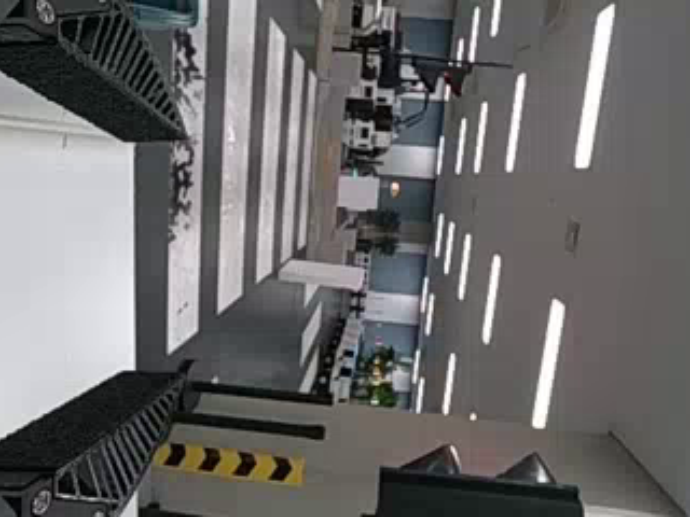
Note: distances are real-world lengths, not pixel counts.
Between point [412, 317] and point [154, 343], the distance is 37 feet.
Between point [626, 457] and point [460, 322], the distance is 19 feet.
Between point [622, 231] and point [415, 434], the distance is 6 feet.
Between point [626, 457] and point [412, 317], the one closer to the camera is point [626, 457].
As far as I can tell, point [555, 179] is 15 feet from the camera.
The z-distance from the camera to point [460, 322] is 28 feet.
